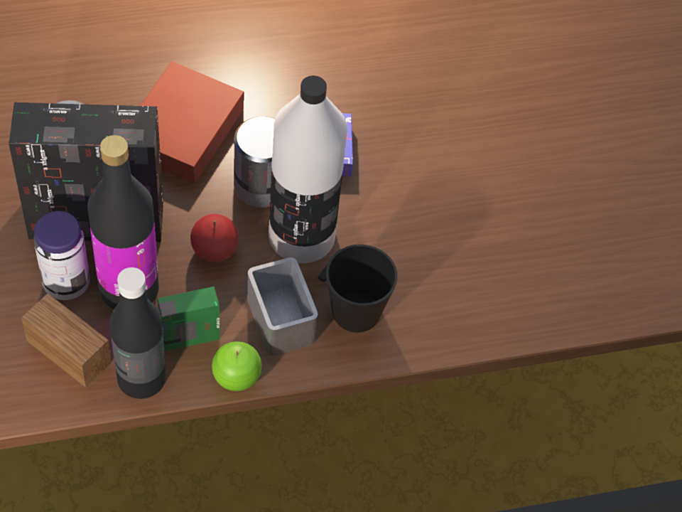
Input: Which is the closer of the two, the spot at pixel x=291, y=91 or the bottle @ x=306, y=173? Answer in a sentence.
Output: Between the spot at pixel x=291, y=91 and the bottle @ x=306, y=173, the one that comes first in depth is the bottle @ x=306, y=173.
Input: From the viewpoint of this shot, is the can @ x=253, y=161 under 4 meters away? Return a boolean.
Output: true
Input: Identify the one closer to the camera: the box @ x=74, y=156 or the spot at pixel x=352, y=69. Answer in a sentence.
Output: Measured from the camera, the closer of the box @ x=74, y=156 and the spot at pixel x=352, y=69 is the box @ x=74, y=156.
Input: If you stretched a string from the can @ x=253, y=161 straight to the box @ x=74, y=156, how long would it be? I need it in m. Answer in a sentence.
Output: The Euclidean distance from the can @ x=253, y=161 to the box @ x=74, y=156 measures 0.24 meters.
